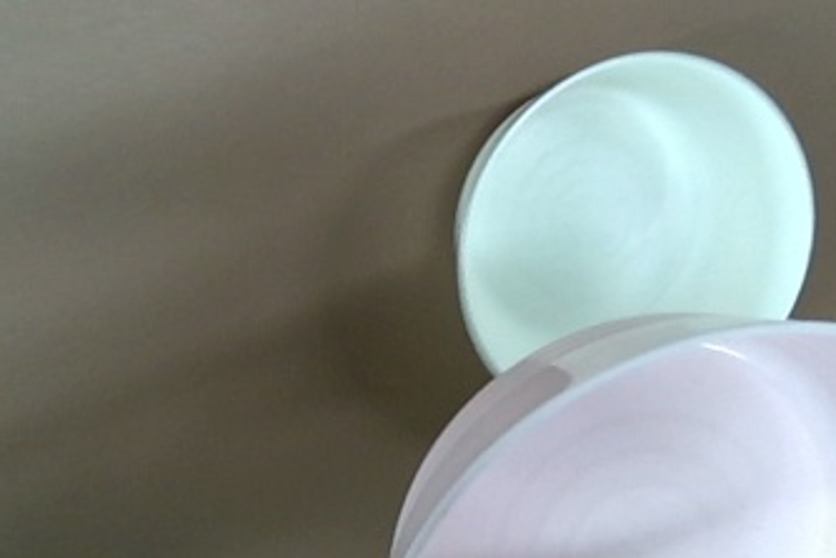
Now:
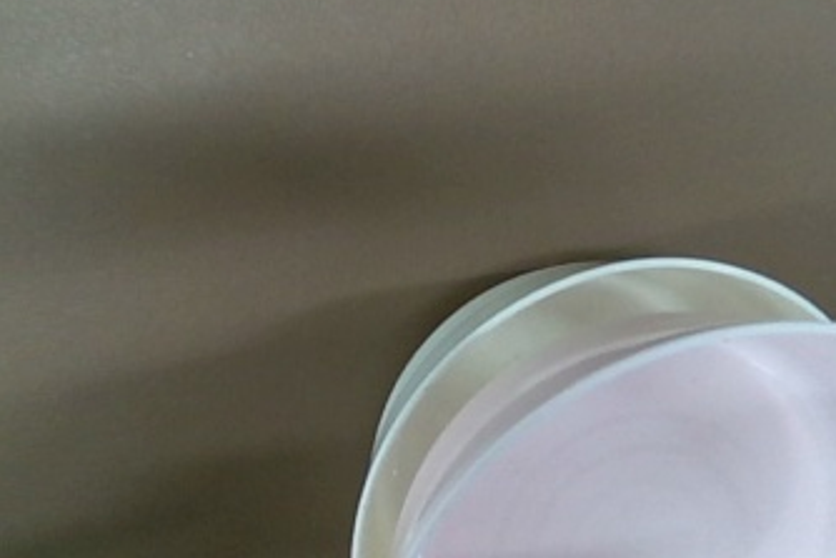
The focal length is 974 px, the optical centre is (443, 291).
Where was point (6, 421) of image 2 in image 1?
[214, 228]
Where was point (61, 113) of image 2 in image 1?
[229, 8]
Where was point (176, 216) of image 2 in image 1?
[310, 71]
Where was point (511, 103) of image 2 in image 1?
out of view
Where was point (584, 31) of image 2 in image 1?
out of view
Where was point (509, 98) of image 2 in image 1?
out of view
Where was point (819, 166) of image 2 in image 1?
out of view
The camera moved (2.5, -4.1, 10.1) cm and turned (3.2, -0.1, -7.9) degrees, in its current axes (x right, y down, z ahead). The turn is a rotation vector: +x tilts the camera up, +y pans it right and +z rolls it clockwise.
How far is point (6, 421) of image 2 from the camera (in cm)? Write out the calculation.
Match in image 1: (214, 228)
Lens distortion: small
With the camera's turn undone = (214, 228) rotated by (-3.2, 0.1, 7.9) degrees = (224, 252)
Shift in x = 224 - 6 = 218 px
Pixels from centre = 224 - 443 = -219 px
Depth = (focal length * move right - pixels from centre * move ahead) / shift = (974 * 2.5 - (-219) * 10.1) / 218 = (2435 - (-2211.9)) / 218 = 4646.9 / 218 = 21.3 cm
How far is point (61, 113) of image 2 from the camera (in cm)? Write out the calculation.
Match in image 1: (229, 8)
Lens distortion: small
With the camera's turn undone = (229, 8) rotated by (-3.2, 0.1, 7.9) degrees = (271, 40)
Shift in x = 271 - 61 = 210 px
Pixels from centre = 271 - 443 = -172 px
Depth = (focal length * move right - pixels from centre * move ahead) / shift = (974 * 2.5 - (-172) * 10.1) / 210 = (2435 - (-1737.2)) / 210 = 4172.2 / 210 = 19.9 cm
